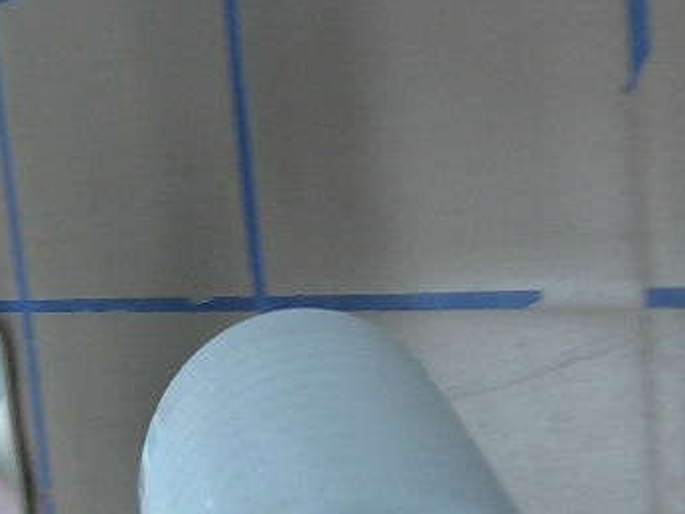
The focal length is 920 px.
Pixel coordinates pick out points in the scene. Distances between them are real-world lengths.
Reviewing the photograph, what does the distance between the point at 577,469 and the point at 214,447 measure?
0.382 metres

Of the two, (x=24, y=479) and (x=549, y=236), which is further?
(x=24, y=479)

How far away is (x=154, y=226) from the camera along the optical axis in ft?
2.152

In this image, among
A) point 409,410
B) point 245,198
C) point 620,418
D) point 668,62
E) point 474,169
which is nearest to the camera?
point 409,410

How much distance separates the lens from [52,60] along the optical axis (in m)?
0.701

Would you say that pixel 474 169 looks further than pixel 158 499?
Yes

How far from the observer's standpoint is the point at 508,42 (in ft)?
1.601

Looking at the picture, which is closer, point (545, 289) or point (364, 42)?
point (545, 289)

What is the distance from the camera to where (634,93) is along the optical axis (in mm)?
454

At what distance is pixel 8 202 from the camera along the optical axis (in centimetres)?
74.4

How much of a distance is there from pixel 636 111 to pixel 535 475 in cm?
19.9

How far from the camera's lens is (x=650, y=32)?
1.468 ft

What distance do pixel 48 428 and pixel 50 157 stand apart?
0.748 feet

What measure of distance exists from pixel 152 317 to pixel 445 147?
0.268 meters

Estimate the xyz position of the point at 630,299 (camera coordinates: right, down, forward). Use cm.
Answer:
(14.3, 2.1, 46.6)

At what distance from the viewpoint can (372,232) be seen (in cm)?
54.8

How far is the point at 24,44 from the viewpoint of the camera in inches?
28.28

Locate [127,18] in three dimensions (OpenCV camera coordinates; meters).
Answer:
(-0.153, -0.169, 0.647)

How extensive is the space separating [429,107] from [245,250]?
0.163 metres

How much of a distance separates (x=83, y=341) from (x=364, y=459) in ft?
2.045

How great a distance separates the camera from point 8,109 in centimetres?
73.9

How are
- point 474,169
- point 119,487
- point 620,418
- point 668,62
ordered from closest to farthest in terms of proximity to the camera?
point 668,62 < point 620,418 < point 474,169 < point 119,487

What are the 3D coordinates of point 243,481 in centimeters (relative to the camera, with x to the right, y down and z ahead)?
(-1.4, 3.3, 13.3)
